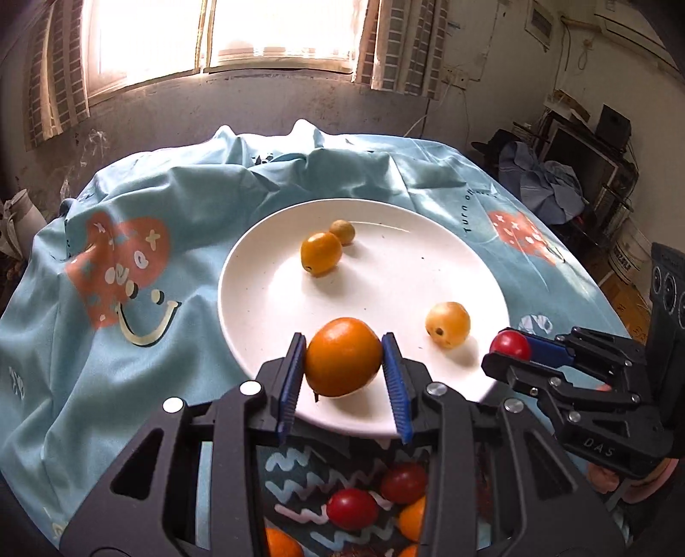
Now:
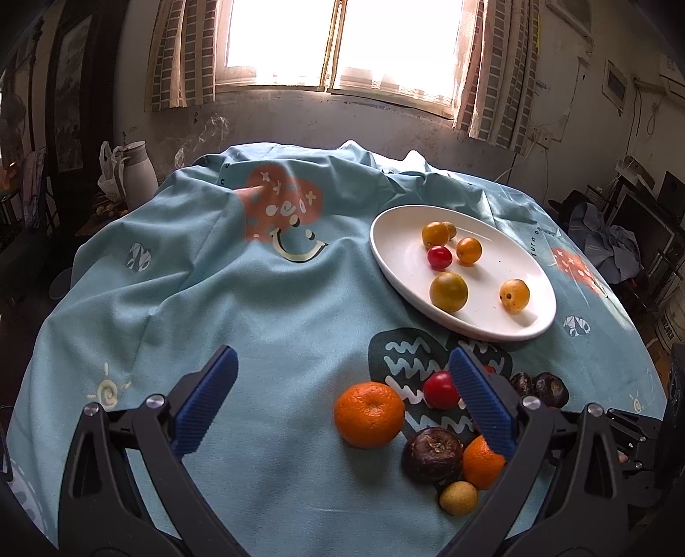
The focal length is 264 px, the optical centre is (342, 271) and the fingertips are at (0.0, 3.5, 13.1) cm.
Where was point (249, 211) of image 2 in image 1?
[85, 290]
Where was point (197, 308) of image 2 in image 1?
[69, 445]
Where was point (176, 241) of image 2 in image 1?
[30, 360]
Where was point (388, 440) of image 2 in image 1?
out of view
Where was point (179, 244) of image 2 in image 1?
[33, 363]
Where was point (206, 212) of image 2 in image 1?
[47, 307]
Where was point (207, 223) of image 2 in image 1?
[47, 327]
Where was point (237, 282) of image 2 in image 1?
[87, 407]
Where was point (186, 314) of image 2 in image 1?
[65, 454]
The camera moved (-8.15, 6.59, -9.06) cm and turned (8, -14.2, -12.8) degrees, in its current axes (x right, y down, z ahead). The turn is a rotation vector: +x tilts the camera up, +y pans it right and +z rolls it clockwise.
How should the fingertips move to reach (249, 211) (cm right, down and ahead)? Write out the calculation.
In image 1: (85, 290)
Lens distortion: too large to triangulate
Estimated depth ≈ 29.4 cm
Right of the camera ≈ -11.0 cm
Down from the camera ≈ -7.2 cm
From the fingertips = (right, down, depth) - fingertips = (-11.0, -7.2, 29.4) - (0.0, 3.5, 13.1) = (-11.0, -10.7, 16.3) cm
Between the fingers? no
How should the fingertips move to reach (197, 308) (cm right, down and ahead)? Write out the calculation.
In image 1: (69, 445)
Lens distortion: too large to triangulate
Estimated depth ≈ 20.1 cm
Right of the camera ≈ -12.5 cm
Down from the camera ≈ 3.1 cm
From the fingertips = (right, down, depth) - fingertips = (-12.5, 3.1, 20.1) - (0.0, 3.5, 13.1) = (-12.5, -0.4, 7.0) cm
Between the fingers? no
